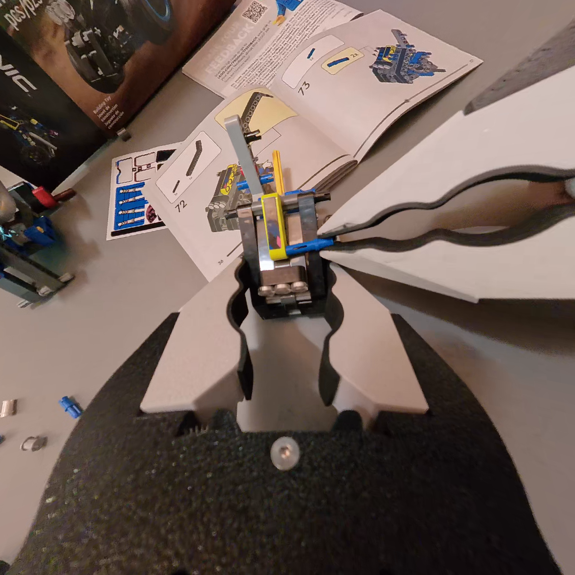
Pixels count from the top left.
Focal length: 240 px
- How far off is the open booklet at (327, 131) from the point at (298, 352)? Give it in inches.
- Looks like 6.4 in.
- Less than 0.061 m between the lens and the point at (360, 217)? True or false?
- false
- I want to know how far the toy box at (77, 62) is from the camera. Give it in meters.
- Around 0.169 m.
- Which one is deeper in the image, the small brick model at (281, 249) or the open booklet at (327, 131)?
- Farther: the open booklet
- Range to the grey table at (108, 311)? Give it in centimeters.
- The camera is 16.9 cm from the grey table at (108, 311).
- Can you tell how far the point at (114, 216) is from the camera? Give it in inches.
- Around 7.5 in.
